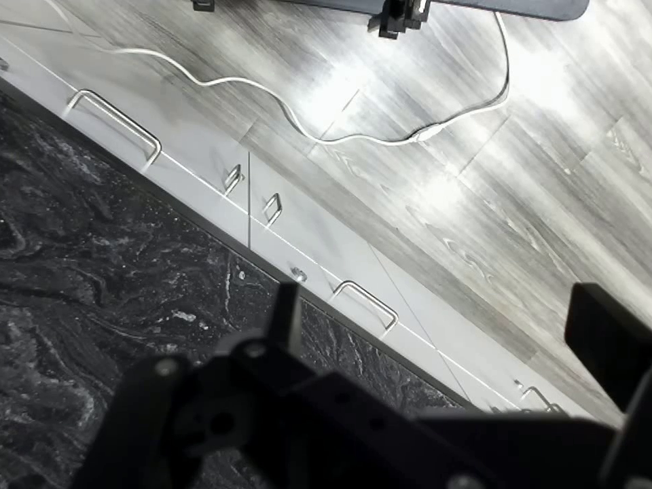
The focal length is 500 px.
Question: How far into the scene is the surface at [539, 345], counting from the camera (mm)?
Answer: 1408

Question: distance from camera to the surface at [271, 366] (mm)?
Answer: 110

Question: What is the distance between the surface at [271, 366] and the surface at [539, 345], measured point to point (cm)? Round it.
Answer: 146

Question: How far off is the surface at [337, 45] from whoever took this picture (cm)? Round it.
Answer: 100

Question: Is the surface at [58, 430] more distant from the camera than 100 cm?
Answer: no

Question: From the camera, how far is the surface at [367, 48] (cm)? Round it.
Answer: 101

